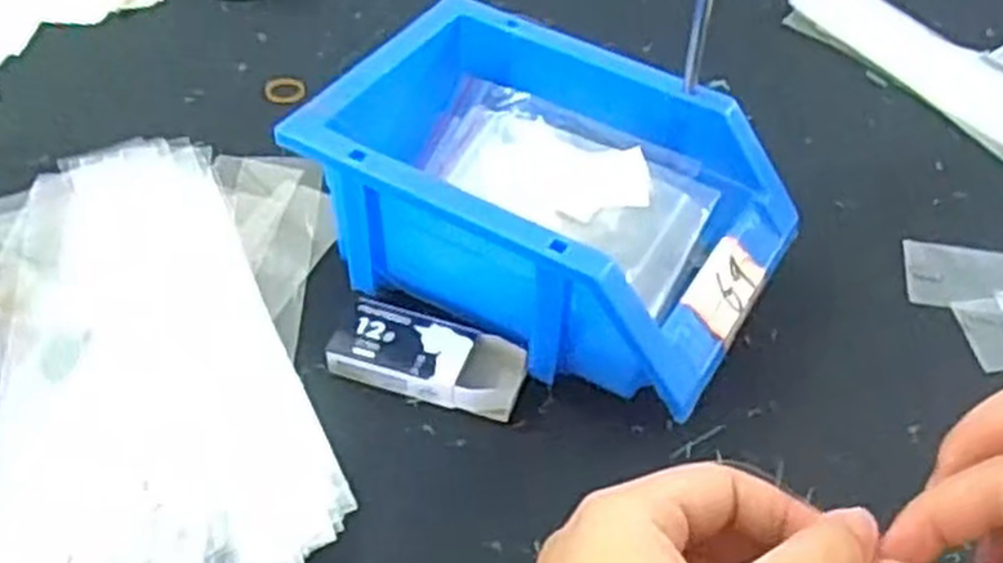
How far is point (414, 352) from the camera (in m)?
0.380
